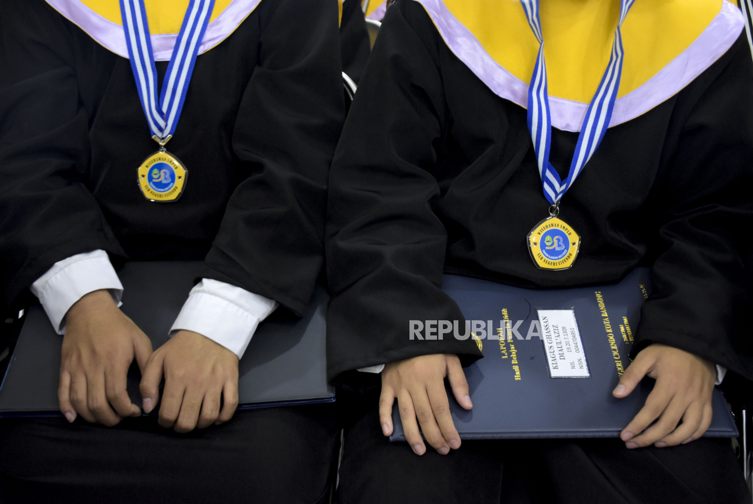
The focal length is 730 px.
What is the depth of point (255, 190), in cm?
80.7
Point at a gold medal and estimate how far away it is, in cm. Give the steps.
Location: (553, 242)
Edge pixels: (552, 205), (555, 269)
Size in the image = √((555 − 552)² + (269 − 205)²) = 64 px
Actual size ≈ 7.0 cm
Distance = focal length × actual size ÷ size in the image = 730 × 7.0 ÷ 64 = 79.8 cm
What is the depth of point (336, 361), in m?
0.715
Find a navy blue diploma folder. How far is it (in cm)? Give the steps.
Location: (550, 355)
Edge pixels: (396, 403), (718, 391)
Size in the image = √((718 − 396)² + (403 − 391)²) = 322 px
Actual size ≈ 31.7 cm
Distance = focal length × actual size ÷ size in the image = 730 × 31.7 ÷ 322 = 71.9 cm
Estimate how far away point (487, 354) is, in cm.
72.6
